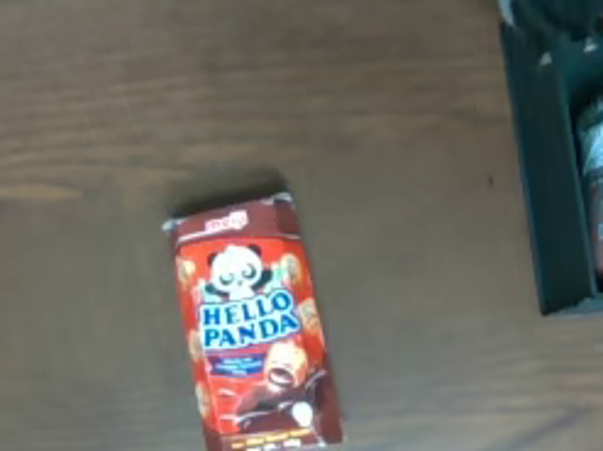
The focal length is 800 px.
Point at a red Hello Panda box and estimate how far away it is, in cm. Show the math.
Pixel: (252, 327)
Endpoints: (230, 204), (276, 450)
Span in the image = sqrt((276 - 230)^2 + (450 - 204)^2) = 250 px
Physical span ≈ 14.1 cm
Distance = focal length * physical span / span in the image = 800 * 14.1 / 250 = 45.1 cm
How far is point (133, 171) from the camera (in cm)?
51.3
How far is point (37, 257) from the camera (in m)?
0.509
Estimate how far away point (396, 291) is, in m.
0.486
